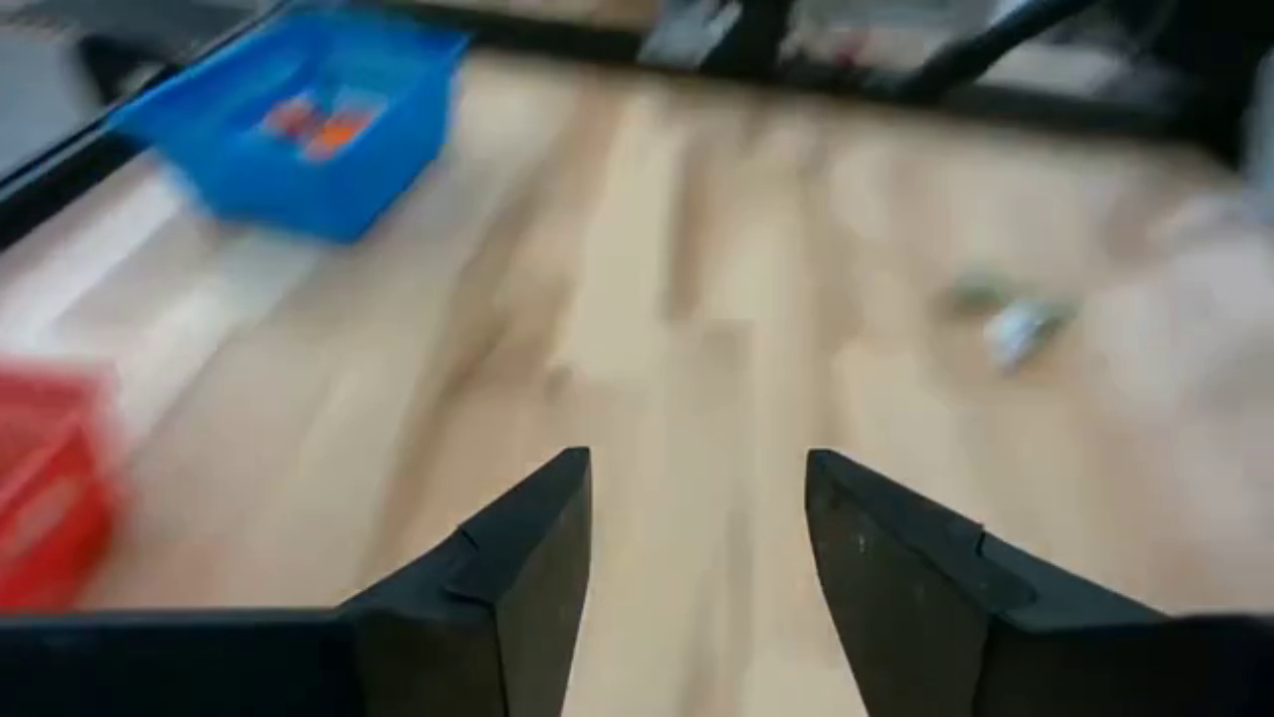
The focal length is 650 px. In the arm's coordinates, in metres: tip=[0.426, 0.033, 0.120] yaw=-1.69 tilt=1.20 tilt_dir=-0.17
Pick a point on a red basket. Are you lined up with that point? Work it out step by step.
Red basket: at (60, 496)
Spot straight below the gripper: below the image
Gap right in the image ≈ -0.170 m
Gap up in the image ≈ 0.044 m
Image right, in the arm's axes = (cos(yaw), sin(yaw)) = (cos(-1.69), sin(-1.69)) = (-0.119, -0.993)
Image up, in the arm's axes = (-sin(yaw), cos(yaw)) = (0.993, -0.119)
Move = gap right × image right + gap up × image up = -0.170 × (-0.119, -0.993) + 0.044 × (0.993, -0.119) = (0.064, 0.164) m
Goal = tip + move = (0.426, 0.033) + (0.064, 0.164) = (0.490, 0.197) m
Length of the move = √(0.064² + 0.164²) = 0.176 m
Lined up (within 0.02 m)? 0.176 ≥ 0.02, so no
